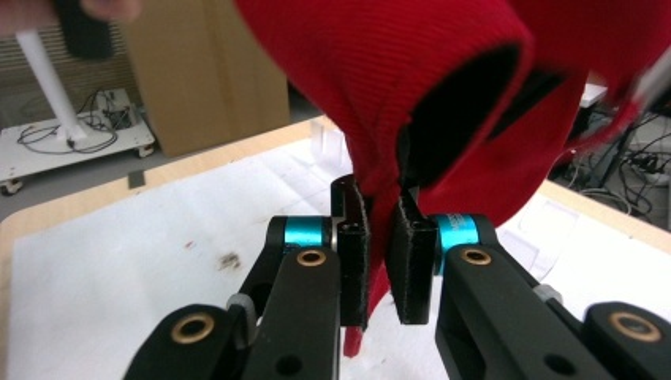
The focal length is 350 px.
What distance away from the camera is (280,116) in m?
2.04

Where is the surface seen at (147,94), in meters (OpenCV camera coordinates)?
(-0.877, -0.445, 1.601)

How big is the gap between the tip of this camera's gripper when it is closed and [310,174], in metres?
0.34

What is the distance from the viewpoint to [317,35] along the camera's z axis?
0.250 ft

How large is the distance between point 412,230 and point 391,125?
0.96 inches

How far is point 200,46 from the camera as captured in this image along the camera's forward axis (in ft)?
5.33

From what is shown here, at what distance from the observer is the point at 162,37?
1.53m

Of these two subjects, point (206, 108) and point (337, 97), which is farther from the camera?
point (206, 108)

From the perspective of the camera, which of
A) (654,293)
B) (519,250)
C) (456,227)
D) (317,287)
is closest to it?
(317,287)

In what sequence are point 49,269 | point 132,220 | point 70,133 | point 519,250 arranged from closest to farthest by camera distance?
point 519,250 → point 49,269 → point 132,220 → point 70,133

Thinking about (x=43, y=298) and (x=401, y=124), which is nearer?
(x=401, y=124)

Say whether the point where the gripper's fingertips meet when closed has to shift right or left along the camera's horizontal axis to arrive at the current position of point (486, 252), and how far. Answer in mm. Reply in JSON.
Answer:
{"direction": "right", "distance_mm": 23}

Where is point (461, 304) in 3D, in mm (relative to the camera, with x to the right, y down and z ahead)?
(24, 22, 65)

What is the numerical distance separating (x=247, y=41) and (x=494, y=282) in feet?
6.25

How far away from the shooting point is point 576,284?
29.9 cm

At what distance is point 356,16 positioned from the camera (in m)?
0.07

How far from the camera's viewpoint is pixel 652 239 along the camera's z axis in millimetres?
367

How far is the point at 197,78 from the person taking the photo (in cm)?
168.1

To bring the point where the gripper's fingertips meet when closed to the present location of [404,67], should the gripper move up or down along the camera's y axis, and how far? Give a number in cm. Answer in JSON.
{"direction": "up", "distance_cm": 3.1}

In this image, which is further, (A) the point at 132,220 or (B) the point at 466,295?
(A) the point at 132,220

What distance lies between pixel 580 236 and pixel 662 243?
100 mm

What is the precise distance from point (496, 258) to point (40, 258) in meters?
0.42

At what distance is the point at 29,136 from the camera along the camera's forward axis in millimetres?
1750

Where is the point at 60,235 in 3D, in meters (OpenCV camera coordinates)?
(-0.293, 0.049, 0.364)

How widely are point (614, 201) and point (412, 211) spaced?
174.8cm

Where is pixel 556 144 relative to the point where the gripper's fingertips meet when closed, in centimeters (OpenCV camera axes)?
(9.6, -2.8, 5.0)

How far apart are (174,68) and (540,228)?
1.70 metres
